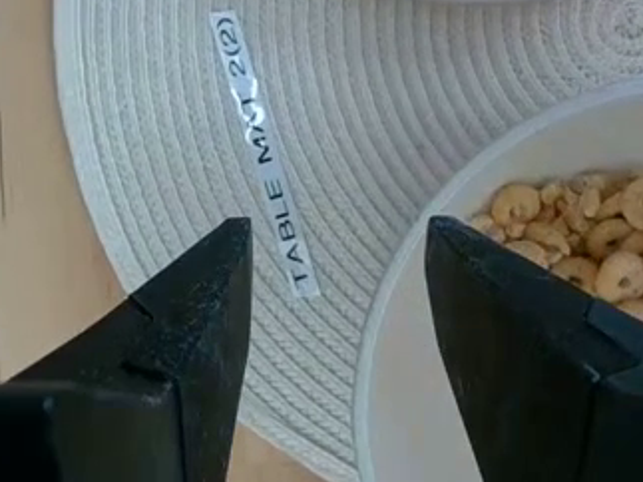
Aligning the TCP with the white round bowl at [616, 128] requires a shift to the right.
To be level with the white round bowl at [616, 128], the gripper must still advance 5.1cm.
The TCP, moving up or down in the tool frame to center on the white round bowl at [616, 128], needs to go 0.5cm up.
